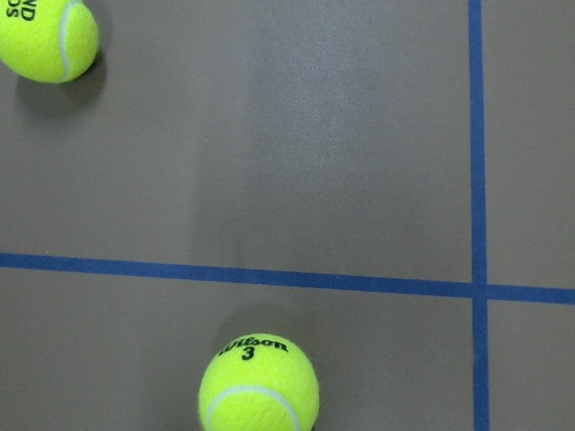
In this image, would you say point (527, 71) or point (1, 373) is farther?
point (527, 71)

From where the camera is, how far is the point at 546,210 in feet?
0.955

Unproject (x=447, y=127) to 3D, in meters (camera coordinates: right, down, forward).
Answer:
(0.117, -0.063, 0.304)

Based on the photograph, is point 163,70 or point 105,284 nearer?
point 105,284

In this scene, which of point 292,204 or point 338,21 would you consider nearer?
point 292,204

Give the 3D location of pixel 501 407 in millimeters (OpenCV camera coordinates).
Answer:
(140, 127, 270)

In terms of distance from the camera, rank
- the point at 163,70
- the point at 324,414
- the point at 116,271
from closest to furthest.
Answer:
the point at 324,414 → the point at 116,271 → the point at 163,70

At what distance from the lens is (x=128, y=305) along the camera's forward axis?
0.290 metres

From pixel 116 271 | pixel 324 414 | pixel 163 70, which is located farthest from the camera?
pixel 163 70

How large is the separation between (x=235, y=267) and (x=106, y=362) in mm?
109

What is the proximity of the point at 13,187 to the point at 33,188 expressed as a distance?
0.053 ft

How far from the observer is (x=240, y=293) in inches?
11.38

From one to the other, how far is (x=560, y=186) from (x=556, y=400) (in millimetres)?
145

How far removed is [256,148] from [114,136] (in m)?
0.108

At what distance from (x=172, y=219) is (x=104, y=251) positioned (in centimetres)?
5.4

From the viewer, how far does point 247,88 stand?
0.315 meters

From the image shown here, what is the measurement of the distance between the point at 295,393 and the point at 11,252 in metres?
0.230

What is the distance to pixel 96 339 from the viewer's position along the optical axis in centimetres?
28.7

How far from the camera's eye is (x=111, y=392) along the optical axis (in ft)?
0.920

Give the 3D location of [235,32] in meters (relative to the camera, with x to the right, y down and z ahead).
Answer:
(-0.040, -0.142, 0.323)

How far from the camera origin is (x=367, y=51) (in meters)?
0.316

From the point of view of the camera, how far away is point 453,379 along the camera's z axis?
0.274 m

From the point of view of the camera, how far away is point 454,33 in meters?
0.316
